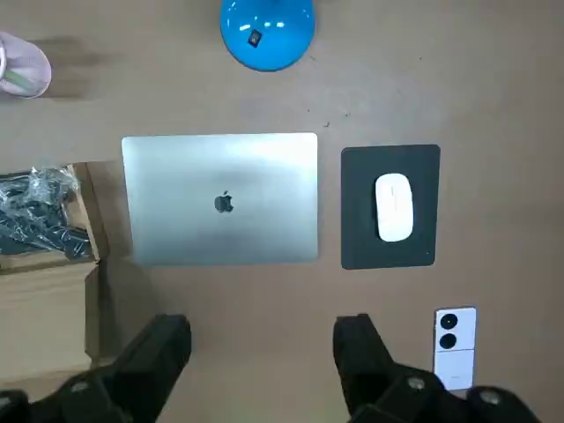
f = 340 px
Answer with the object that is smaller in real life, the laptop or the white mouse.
white mouse

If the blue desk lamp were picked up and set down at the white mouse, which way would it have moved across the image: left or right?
right

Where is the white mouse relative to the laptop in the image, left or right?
right

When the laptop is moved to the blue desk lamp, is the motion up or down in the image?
up

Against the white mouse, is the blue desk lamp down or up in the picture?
up

